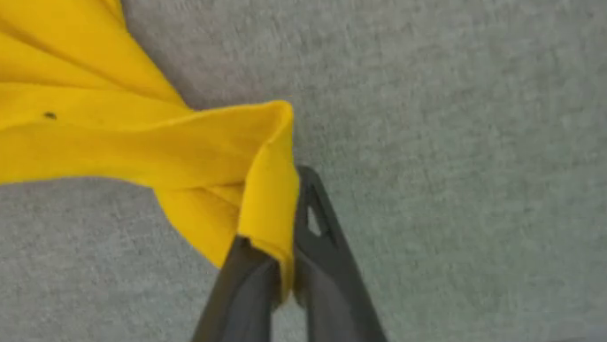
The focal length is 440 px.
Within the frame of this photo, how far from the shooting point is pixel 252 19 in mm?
114

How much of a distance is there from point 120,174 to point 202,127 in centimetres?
2.9

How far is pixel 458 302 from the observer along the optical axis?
135 millimetres

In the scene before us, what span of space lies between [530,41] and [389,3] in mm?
37

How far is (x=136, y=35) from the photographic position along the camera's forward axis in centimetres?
11.8

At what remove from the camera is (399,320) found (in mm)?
139

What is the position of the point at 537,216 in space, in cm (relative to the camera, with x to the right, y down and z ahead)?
(6.5, 1.2, 12.5)

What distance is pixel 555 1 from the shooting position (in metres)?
0.107

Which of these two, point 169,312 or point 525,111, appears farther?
point 169,312

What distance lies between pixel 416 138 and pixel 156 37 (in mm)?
77

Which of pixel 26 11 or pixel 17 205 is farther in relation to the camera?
pixel 17 205

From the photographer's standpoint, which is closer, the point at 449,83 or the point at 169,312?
the point at 449,83

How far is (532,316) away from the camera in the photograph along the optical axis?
0.443ft

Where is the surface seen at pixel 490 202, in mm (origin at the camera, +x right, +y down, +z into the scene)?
(52, 9, 124)

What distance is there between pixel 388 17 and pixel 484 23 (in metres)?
0.024

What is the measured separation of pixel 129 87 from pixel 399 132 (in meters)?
0.075

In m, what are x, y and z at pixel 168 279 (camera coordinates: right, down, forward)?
(-0.043, 0.034, 0.141)

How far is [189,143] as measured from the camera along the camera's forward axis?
117mm

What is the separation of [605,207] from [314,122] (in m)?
0.083

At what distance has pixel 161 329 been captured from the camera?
0.482 ft

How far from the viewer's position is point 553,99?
0.375ft
